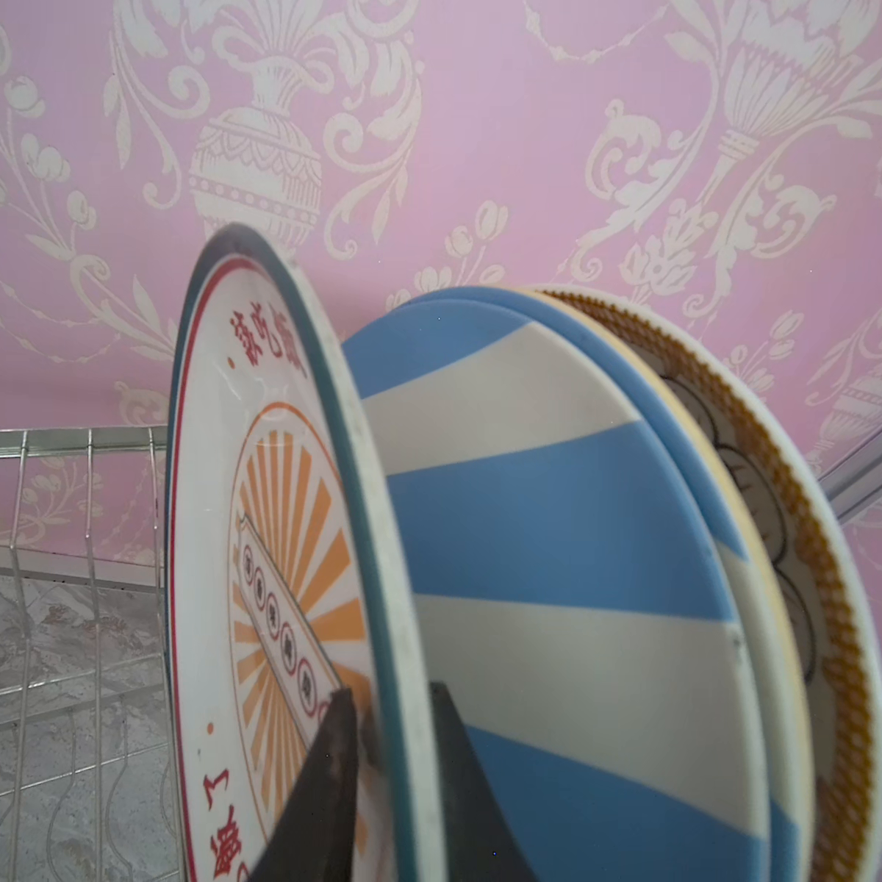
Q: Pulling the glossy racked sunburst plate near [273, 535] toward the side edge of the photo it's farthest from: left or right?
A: Right
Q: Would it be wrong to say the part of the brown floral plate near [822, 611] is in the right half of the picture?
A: No
